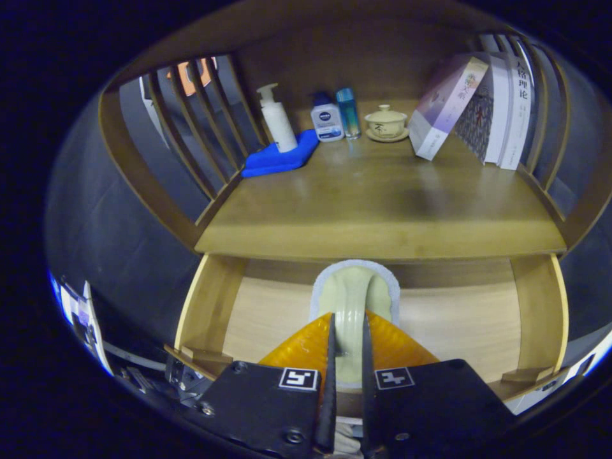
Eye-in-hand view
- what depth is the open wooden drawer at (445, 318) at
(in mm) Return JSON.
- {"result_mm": 210}
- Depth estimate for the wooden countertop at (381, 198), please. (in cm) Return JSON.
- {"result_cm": 24.3}
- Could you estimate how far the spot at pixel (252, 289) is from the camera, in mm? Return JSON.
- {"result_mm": 353}
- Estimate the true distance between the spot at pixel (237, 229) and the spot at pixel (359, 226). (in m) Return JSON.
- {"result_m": 0.175}
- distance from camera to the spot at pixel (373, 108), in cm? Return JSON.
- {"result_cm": 34.5}
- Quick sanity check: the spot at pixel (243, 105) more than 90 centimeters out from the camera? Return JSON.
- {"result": false}
